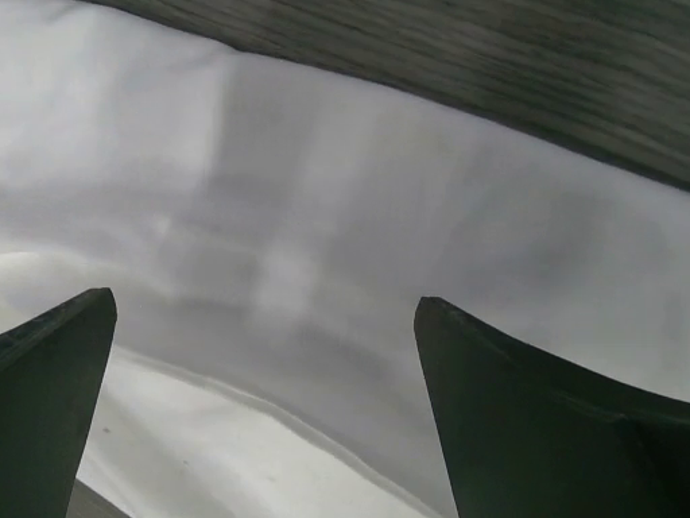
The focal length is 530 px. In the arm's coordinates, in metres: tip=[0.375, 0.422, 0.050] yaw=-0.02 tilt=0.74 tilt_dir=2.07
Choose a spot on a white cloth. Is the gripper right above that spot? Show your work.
White cloth: pixel (267, 209)
Spot straight below the gripper: (300, 276)
Error right in the image ≈ -0.011 m
Error up in the image ≈ 0.022 m
Image right, in the arm's axes = (cos(yaw), sin(yaw)) = (cos(-0.02), sin(-0.02)) = (1.000, -0.020)
Image up, in the arm's axes = (-sin(yaw), cos(yaw)) = (0.020, 1.000)
Move = error right * image right + error up * image up = -0.011 * (1.000, -0.020) + 0.022 * (0.020, 1.000) = (-0.011, 0.022) m
New position = tip + move = (0.375, 0.422) + (-0.011, 0.022) = (0.364, 0.444) m
Distance to move = sqrt((-0.011)^2 + 0.022^2) = 0.025 m
Lined up (within 0.02 m)? 0.025 >= 0.02, so no
